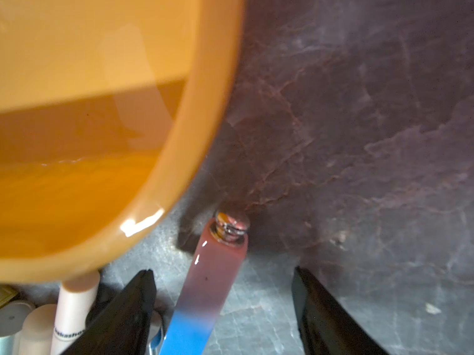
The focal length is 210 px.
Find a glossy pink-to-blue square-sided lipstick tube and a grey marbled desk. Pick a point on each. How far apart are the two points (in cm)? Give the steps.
Glossy pink-to-blue square-sided lipstick tube: pixel (211, 282), depth ≈ 9.0 cm
Grey marbled desk: pixel (379, 271), depth ≈ 9.5 cm
Offset across the image ≈ 7.6 cm
Depth offset = 9.5 − 9.0 = 0.5 cm
Distance = √(offset across the image² + depth offset²) = √(7.6² + 0.5²) = 7.6 cm
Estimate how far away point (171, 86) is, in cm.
9.5
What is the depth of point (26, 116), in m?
0.113
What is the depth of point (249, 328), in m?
0.113
